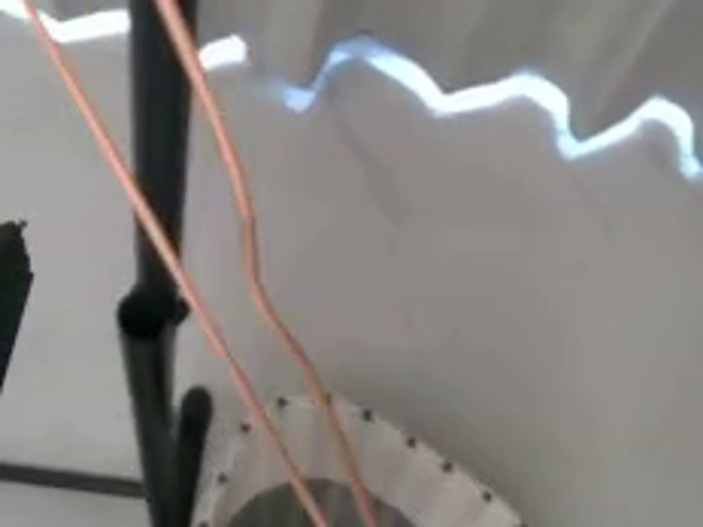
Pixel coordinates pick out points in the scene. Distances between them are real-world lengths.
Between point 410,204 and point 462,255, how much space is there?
9.9 centimetres

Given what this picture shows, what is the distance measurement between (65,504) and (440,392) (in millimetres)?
479

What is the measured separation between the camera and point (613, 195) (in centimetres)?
140.1

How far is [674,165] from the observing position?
1431mm

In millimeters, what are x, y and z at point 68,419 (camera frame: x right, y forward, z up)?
(-339, 1161, -186)

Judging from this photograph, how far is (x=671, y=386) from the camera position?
4.316ft

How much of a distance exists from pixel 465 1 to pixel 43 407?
2.331 feet

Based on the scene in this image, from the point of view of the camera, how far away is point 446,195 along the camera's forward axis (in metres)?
1.36

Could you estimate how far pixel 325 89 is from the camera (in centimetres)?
138.5

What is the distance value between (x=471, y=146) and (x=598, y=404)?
39.4 centimetres

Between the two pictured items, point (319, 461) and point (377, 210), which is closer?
point (319, 461)

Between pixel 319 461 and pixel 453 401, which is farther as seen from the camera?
pixel 453 401

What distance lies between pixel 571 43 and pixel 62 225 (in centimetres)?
69.9

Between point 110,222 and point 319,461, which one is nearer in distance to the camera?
point 319,461

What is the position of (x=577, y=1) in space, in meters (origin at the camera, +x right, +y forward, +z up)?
(0.274, 1.211, 0.320)

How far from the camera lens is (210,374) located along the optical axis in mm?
1205

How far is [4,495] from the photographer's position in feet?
3.65

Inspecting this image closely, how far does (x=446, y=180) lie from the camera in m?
1.37

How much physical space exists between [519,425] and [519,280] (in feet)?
0.65

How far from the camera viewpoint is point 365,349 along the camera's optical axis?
1264mm

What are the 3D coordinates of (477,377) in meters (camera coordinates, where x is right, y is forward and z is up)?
(0.161, 1.276, -0.147)
